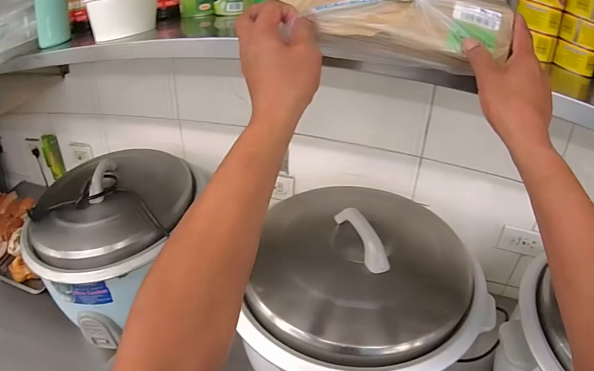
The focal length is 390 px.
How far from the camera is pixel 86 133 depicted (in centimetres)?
111.8

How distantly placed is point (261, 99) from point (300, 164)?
60.4 cm

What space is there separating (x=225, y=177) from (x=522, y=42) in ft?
0.990

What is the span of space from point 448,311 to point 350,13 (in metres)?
0.474

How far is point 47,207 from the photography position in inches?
26.46

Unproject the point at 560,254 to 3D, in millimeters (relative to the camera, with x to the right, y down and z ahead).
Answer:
(197, 45, 235)

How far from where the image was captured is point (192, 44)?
0.831 m

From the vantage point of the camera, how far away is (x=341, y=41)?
388mm

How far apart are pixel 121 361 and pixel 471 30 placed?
425 mm

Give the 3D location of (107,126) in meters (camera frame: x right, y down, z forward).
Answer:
(-0.581, -0.200, 1.073)

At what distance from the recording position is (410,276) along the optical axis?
57.5cm

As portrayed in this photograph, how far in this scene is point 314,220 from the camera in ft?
2.150

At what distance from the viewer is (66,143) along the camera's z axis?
1157 mm

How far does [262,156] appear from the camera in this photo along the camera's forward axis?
12.33 inches

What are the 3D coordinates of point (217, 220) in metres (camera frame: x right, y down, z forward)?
(-0.059, 0.025, 0.282)

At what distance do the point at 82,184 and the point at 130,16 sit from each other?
33.4cm

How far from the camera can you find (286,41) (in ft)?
1.126

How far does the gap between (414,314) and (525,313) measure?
0.190 meters
